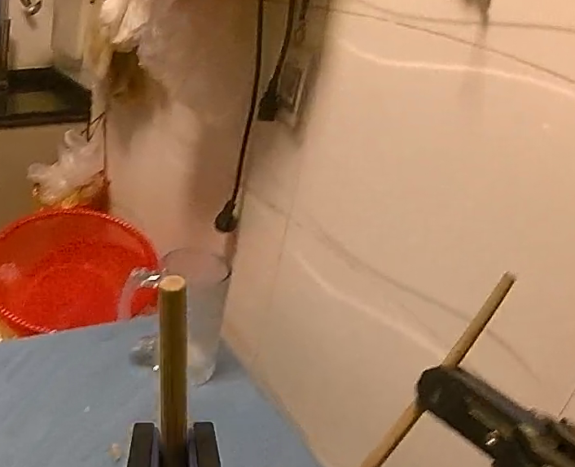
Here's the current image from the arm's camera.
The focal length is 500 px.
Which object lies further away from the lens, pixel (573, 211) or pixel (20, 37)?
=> pixel (20, 37)
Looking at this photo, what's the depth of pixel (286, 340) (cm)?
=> 74.8 cm
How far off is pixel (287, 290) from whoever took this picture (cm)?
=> 73.9 cm
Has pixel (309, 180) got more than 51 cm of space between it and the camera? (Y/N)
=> Y
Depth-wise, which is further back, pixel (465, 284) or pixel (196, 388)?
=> pixel (196, 388)
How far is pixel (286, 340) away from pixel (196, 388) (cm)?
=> 20.4 cm
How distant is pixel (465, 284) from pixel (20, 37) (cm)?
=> 180.6 cm
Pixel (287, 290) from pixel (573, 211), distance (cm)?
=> 44.5 cm
